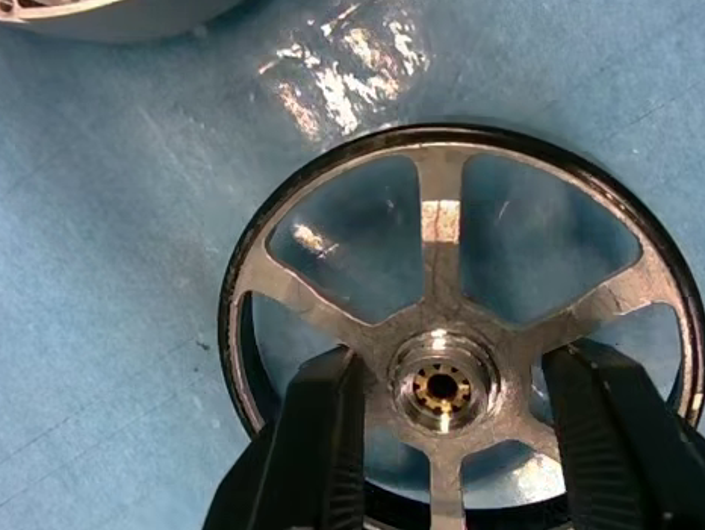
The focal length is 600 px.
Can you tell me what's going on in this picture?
Two black gripper fingers reach over a spoked metal wheel with a dark rim and a brass-colored center, which rests on a shiny blue surface with part of another object at the top left.
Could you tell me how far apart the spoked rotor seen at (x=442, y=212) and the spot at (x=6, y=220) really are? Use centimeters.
Estimated: 9.5 cm.
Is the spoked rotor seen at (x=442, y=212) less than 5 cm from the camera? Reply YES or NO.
NO
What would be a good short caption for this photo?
Gripper over a spoked metal wheel
